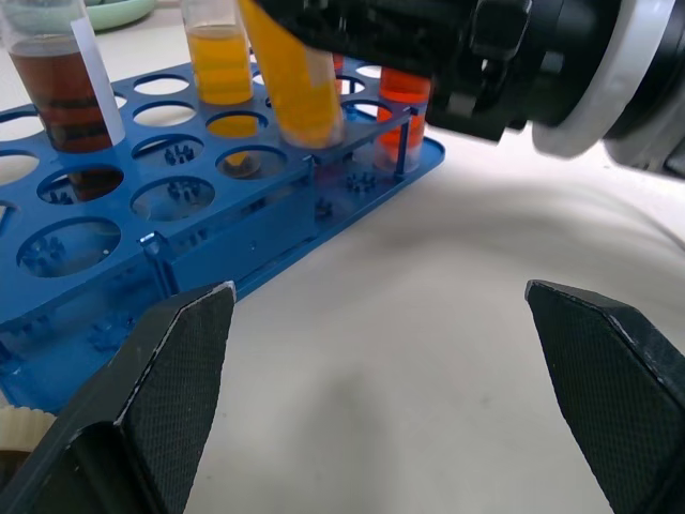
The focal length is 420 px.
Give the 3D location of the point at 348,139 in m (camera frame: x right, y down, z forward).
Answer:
(0.002, -0.053, 0.189)

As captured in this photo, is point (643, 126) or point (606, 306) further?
point (643, 126)

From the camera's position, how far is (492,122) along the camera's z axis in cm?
13.9

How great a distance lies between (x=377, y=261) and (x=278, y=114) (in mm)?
78

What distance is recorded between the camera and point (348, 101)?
0.22m

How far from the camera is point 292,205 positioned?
17.6 cm

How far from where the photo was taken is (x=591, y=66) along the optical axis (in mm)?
119

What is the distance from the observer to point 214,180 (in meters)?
0.16

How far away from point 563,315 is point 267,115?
0.546ft

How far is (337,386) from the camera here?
0.15 meters

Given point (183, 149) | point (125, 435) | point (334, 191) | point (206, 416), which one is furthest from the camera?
point (334, 191)

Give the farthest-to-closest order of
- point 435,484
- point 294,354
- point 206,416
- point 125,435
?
point 294,354 → point 435,484 → point 206,416 → point 125,435

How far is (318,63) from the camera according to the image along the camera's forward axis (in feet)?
0.53

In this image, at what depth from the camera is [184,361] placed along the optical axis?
73 millimetres

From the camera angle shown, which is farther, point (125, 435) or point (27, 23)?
point (27, 23)

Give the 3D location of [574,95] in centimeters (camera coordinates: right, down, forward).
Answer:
(6.9, -4.9, 12.6)

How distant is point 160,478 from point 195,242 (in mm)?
97

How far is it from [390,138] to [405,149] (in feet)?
0.03

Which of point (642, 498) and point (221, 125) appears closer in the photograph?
point (642, 498)

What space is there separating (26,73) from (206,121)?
0.226ft

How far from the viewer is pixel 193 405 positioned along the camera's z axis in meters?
0.08

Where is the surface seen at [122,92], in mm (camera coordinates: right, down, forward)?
(-113, -86, 216)

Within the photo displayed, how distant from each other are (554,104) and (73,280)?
6.00 inches
